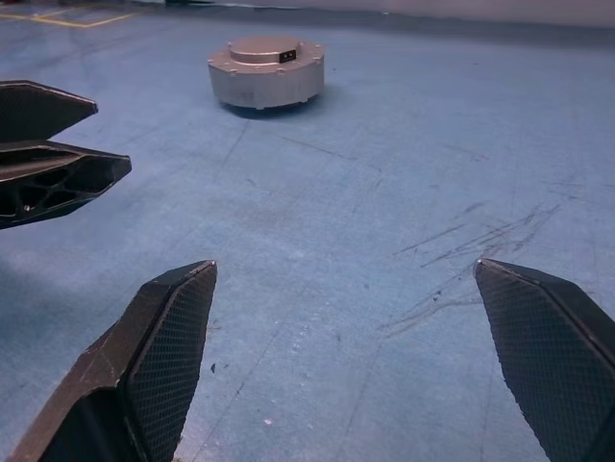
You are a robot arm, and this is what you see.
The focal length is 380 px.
From the viewpoint of this photo, the point at (186, 135) is 10.7 inches away.
The scene depth at the point at (30, 292) is 6.5 inches.
Looking through the camera, the point at (76, 170) is about 5.2 inches away.
For the point at (271, 338) versus the point at (327, 258), the deeper object is the point at (327, 258).
